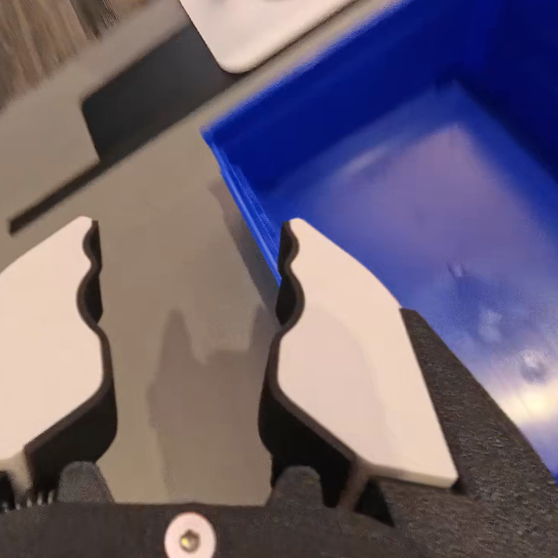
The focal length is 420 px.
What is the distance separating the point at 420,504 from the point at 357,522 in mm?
12

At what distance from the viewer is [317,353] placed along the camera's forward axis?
8.5 cm

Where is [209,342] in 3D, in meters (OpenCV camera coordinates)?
(-0.062, 0.052, 0.356)

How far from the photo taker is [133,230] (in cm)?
39.6

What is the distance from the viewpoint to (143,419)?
353mm

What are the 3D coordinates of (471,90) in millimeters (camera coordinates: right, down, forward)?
(145, -150, 356)

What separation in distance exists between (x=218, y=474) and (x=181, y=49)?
0.419 meters

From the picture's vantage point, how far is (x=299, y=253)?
0.370ft

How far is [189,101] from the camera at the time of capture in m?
0.415

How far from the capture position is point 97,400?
0.220 feet

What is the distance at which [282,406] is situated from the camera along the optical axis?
7.4 centimetres

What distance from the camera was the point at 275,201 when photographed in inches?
14.60

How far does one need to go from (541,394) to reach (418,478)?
0.278 m

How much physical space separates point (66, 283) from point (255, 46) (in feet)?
1.299

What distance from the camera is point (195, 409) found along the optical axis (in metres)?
0.346

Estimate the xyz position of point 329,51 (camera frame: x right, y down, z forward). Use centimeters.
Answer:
(3.0, -14.9, 27.5)
